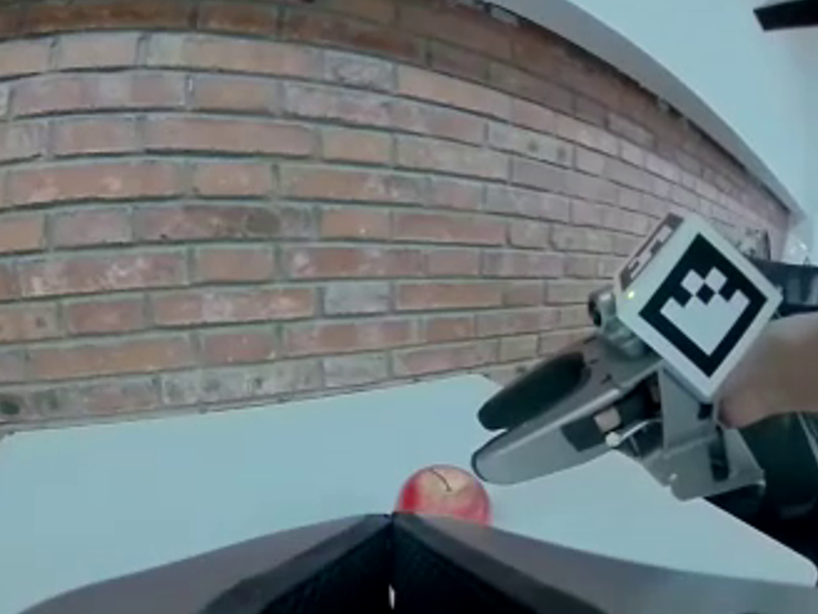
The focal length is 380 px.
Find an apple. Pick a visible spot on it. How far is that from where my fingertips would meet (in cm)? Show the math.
Where the fingertips would meet: pixel (415, 517), depth: about 11.0 cm
Apple: pixel (445, 497), depth: about 28.0 cm
Ahead = object depth - fingertip depth = 28.0 - 11.0 = 17.0 cm
Right of the fingertips: about 3.5 cm
Down from the fingertips: about 6.7 cm
Distance = sqrt(ahead^2 + right^2 + down^2) = sqrt(17.0^2 + 3.5^2 + 6.7^2) = 18.6 cm
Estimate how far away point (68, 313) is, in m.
0.41
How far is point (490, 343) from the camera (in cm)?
73.6
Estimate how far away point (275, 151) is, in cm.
47.9
